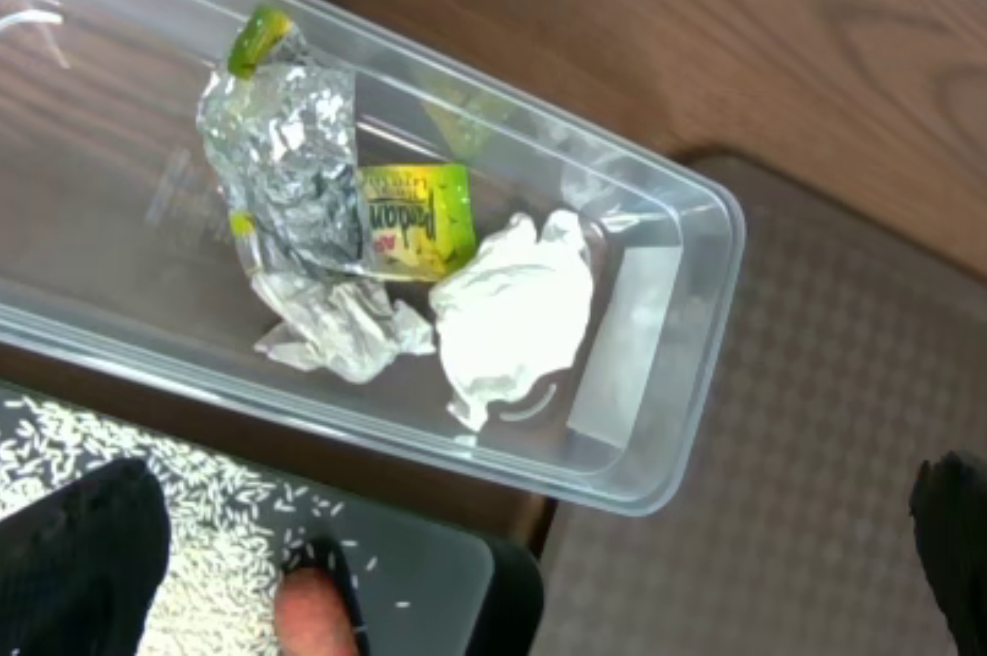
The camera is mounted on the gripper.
the white tissue at <510, 304> width - 2.5 inches
dist the white tissue at <510, 304> to the silver foil at <275, 118> - 5.2 inches
real length of the white tissue at <510, 304> - 3.5 inches
